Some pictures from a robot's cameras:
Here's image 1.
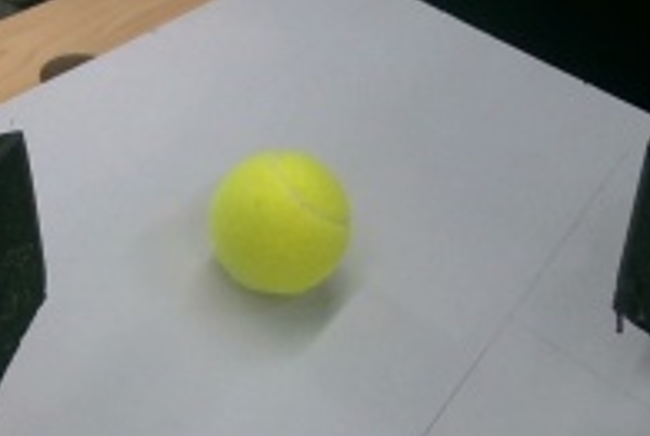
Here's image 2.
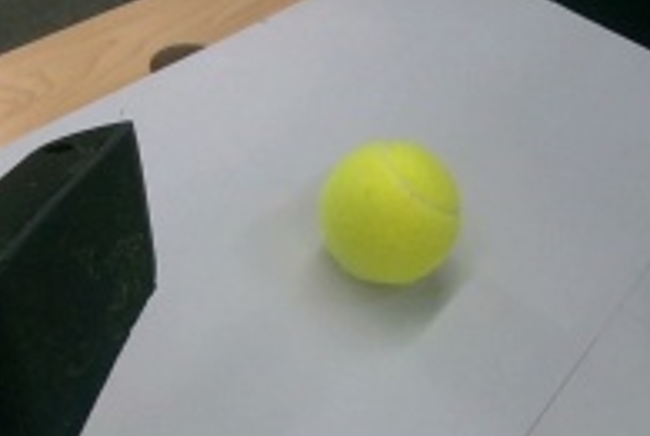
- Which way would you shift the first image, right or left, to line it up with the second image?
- Right
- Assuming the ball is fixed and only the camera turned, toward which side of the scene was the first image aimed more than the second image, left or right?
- Right
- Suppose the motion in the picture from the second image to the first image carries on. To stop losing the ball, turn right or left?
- Left
